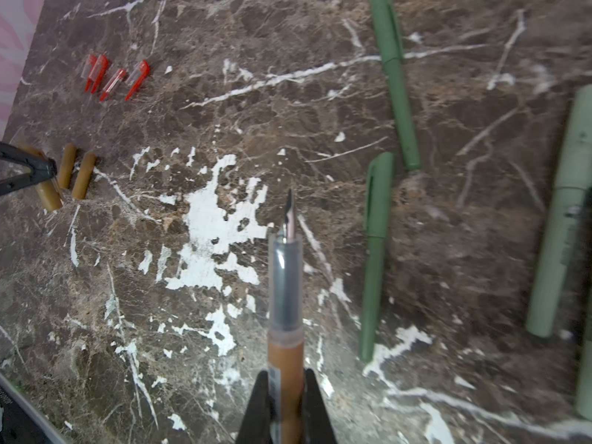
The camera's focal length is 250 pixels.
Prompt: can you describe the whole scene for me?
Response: a gripper at the bottom holds a pen-like object with a brown lower part, a clear section and a pointed tip. green pens or markers lie in the middle and on the right, while small red caps and short brown pieces sit on the left, where another dark gripper-like tool reaches in. everything is on a dark brown surface with white veins and worn white patches.

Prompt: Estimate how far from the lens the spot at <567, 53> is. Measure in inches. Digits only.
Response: 6.6

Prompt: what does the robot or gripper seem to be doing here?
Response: picking up and sorting pen parts

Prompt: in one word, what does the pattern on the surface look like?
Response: marble

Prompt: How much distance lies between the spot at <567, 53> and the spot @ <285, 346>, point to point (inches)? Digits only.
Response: 9.4

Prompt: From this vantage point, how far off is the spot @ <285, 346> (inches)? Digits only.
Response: 3.0

